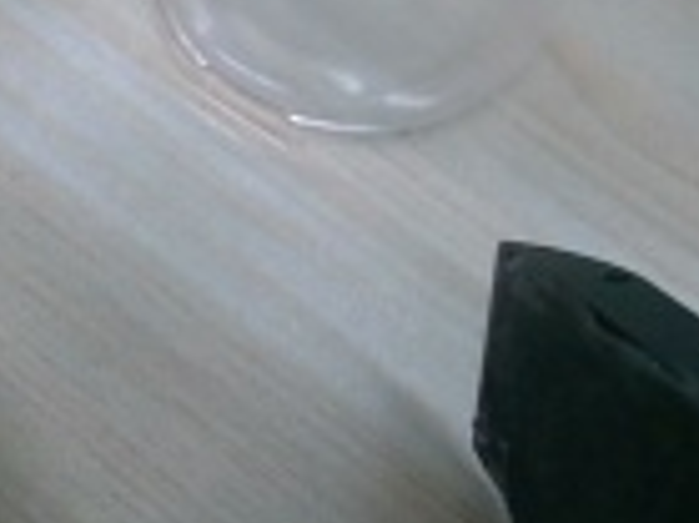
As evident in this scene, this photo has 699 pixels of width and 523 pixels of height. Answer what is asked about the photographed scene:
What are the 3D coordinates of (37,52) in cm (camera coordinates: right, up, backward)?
(-3.8, 2.6, -12.9)

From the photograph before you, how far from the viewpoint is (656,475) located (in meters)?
0.077

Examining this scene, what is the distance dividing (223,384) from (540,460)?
0.122 ft

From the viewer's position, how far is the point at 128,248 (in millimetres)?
120

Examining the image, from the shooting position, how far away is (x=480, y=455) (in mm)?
115

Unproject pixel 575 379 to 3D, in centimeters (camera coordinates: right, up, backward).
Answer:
(1.5, -0.8, -8.5)

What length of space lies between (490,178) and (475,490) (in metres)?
0.037

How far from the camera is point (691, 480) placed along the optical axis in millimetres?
74

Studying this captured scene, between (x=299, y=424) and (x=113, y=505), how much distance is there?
0.069 feet

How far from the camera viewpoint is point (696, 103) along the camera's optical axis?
5.70 inches

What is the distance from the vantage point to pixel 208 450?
4.39 inches

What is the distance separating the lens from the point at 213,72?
0.132m

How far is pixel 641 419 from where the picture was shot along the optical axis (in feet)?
0.256

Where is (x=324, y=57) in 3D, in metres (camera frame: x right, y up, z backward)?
(-0.003, 0.022, -0.122)

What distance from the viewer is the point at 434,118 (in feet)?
0.440
